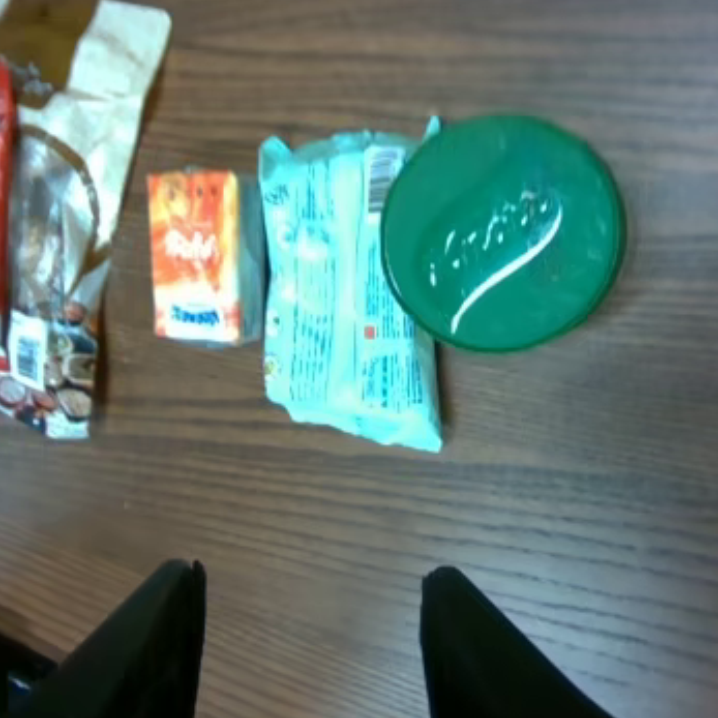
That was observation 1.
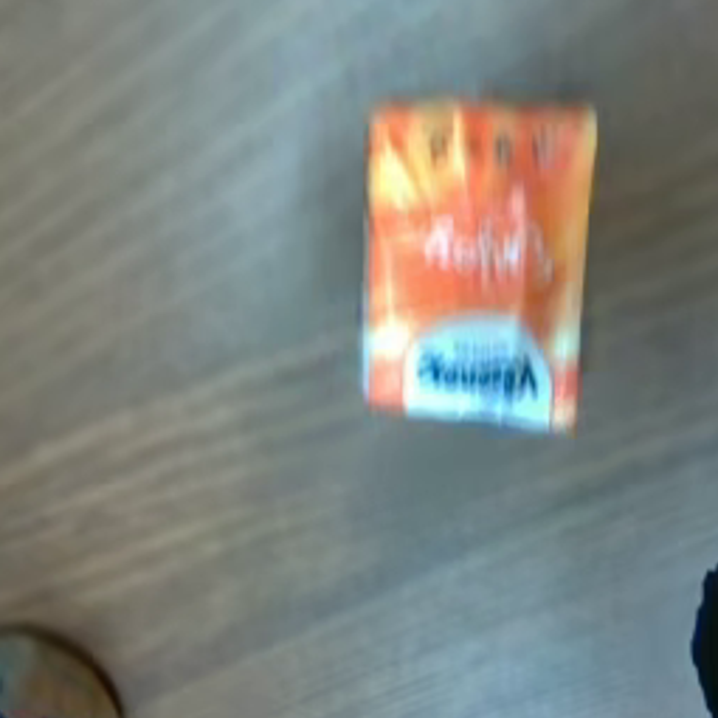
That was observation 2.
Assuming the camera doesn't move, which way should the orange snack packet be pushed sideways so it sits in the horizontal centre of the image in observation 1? right
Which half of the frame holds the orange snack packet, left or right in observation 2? right
